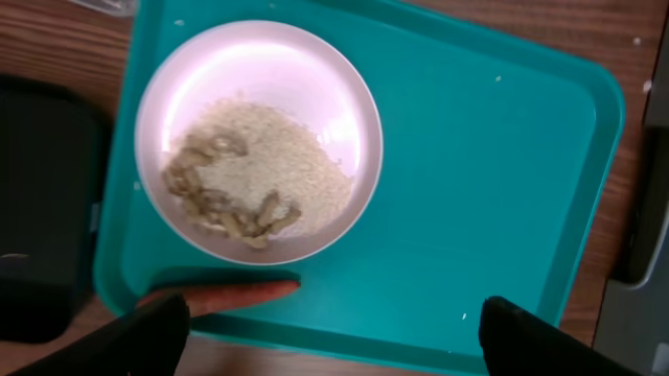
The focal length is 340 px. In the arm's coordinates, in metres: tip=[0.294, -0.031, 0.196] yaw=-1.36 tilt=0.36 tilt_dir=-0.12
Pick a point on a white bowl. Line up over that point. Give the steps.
White bowl: at (261, 61)
Where the gripper would land: (306, 204)
Gap right in the image ≈ -0.034 m
Gap up in the image ≈ 0.114 m
Image right, in the arm's axes = (cos(yaw), sin(yaw)) = (cos(-1.36), sin(-1.36)) = (0.209, -0.978)
Image up, in the arm's axes = (-sin(yaw), cos(yaw)) = (0.978, 0.209)
Move = gap right × image right + gap up × image up = -0.034 × (0.209, -0.978) + 0.114 × (0.978, 0.209) = (0.104, 0.057) m
Goal = tip + move = (0.294, -0.031) + (0.104, 0.057) = (0.398, 0.026) m
Distance to move = √(0.104² + 0.057²) = 0.119 m
Lined up before the move (within 0.02 m)? 0.119 ≥ 0.02, so no
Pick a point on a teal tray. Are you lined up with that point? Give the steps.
Teal tray: at (503, 110)
Where the gripper would land: (306, 204)
Gap right in the image ≈ 0.175 m
Gap up in the image ≈ 0.081 m
Image right, in the arm's axes = (cos(yaw), sin(yaw)) = (cos(-1.36), sin(-1.36)) = (0.209, -0.978)
Image up, in the arm's axes = (-sin(yaw), cos(yaw)) = (0.978, 0.209)
Move = gap right × image right + gap up × image up = 0.175 × (0.209, -0.978) + 0.081 × (0.978, 0.209) = (0.116, -0.154) m
Goal = tip + move = (0.294, -0.031) + (0.116, -0.154) = (0.410, -0.185) m
Distance to move = √(0.116² + (-0.154)²) = 0.193 m
Lined up (within 0.02 m)? 0.193 ≥ 0.02, so no
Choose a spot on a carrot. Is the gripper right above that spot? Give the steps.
Carrot: at (210, 299)
Where the gripper would land: (306, 204)
Gap right in the image ≈ -0.076 m
Gap up in the image ≈ -0.074 m
Image right, in the arm's axes = (cos(yaw), sin(yaw)) = (cos(-1.36), sin(-1.36)) = (0.209, -0.978)
Image up, in the arm's axes = (-sin(yaw), cos(yaw)) = (0.978, 0.209)
Move = gap right × image right + gap up × image up = -0.076 × (0.209, -0.978) + (-0.074) × (0.978, 0.209) = (-0.088, 0.059) m
Goal = tip + move = (0.294, -0.031) + (-0.088, 0.059) = (0.206, 0.028) m
Distance to move = √((-0.088)² + 0.059²) = 0.106 m
Lined up (within 0.02 m)? 0.106 ≥ 0.02, so no
